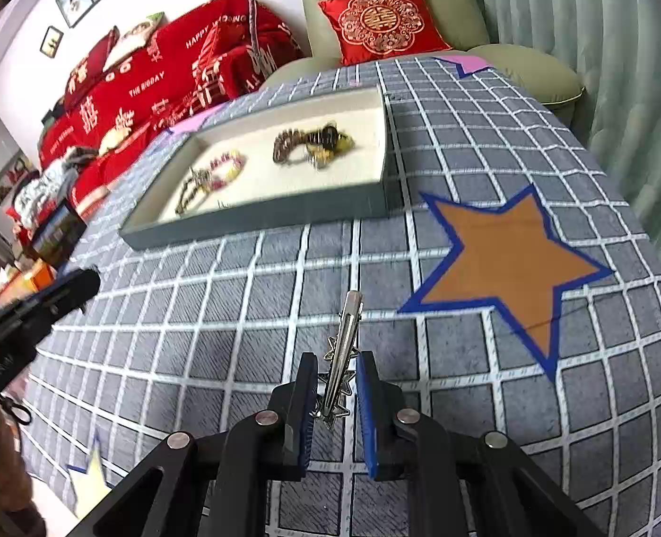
* **the point at x=326, y=525 or the point at x=221, y=92 farther away:** point at x=221, y=92
* **the worktop at x=484, y=391 ↔ the hair clip at x=342, y=344 distance (centimeters):** 7.9
* **which nearer the hair clip at x=342, y=344 vs the point at x=142, y=431:** hair clip at x=342, y=344
* **distance camera to the worktop at x=484, y=391 (centimeters):** 12.6
* **which nearer the point at x=347, y=53 vs the point at x=322, y=437:** point at x=322, y=437
* **depth to the point at x=363, y=380 (centimeters):** 9.4
